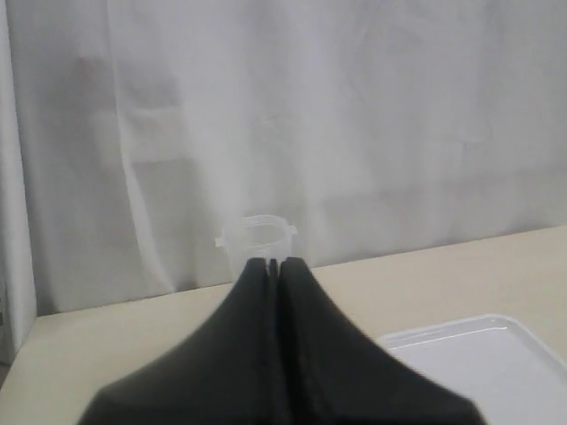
[request] How much further away from here is the spot at pixel (552, 91) than the spot at pixel (173, 39)?
A: 5.9 in B: 4.2 in C: 8.3 in
[reply] A
[request] How much further away from here is the spot at pixel (512, 263) than the spot at pixel (74, 380)?
A: 6.3 in B: 13.1 in C: 55.7 in D: 27.0 in
[reply] A
[request] Depth estimate for the spot at pixel (336, 68), please.
A: 13.1 in B: 3.9 in C: 7.1 in D: 24.2 in
[reply] D
[request] I want to know how far the spot at pixel (541, 286) is from the spot at pixel (336, 68).
A: 34.0 in B: 11.6 in C: 16.6 in D: 23.8 in
[reply] C
[request] Please tell me the depth of the spot at pixel (541, 286) as seen from the camera.
A: 12.1 in B: 52.3 in C: 25.1 in
[reply] C
[request] how far away is the spot at pixel (290, 25) from the camera in this shot
A: 91.7 in B: 45.7 in C: 184.3 in D: 22.7 in
[reply] D
